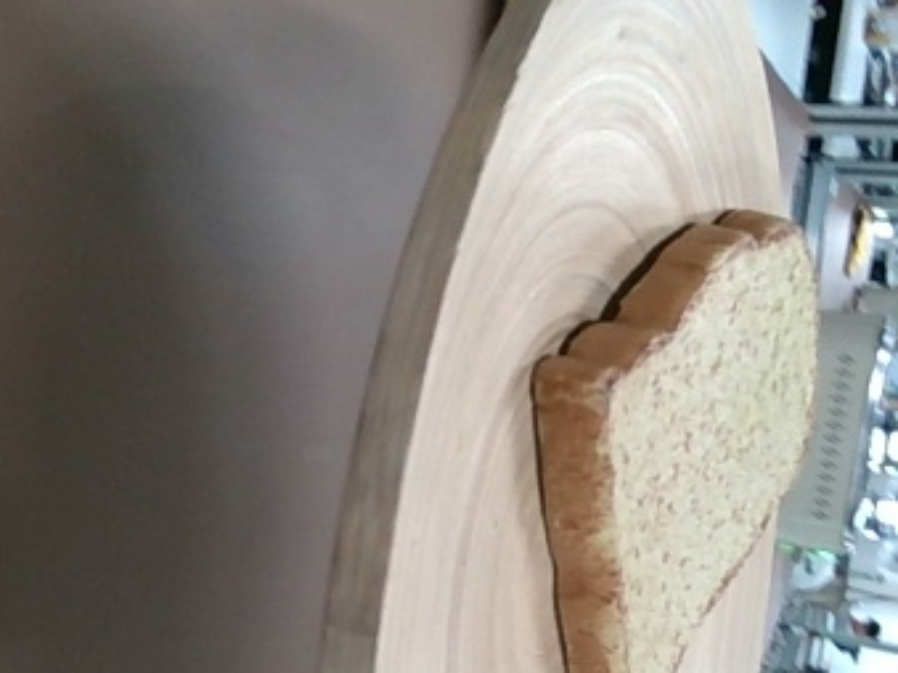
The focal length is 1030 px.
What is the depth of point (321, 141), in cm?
35.9
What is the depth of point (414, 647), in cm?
19.8
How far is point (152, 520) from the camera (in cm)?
30.8
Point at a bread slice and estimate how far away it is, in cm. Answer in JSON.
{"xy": [676, 404], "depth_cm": 25.4}
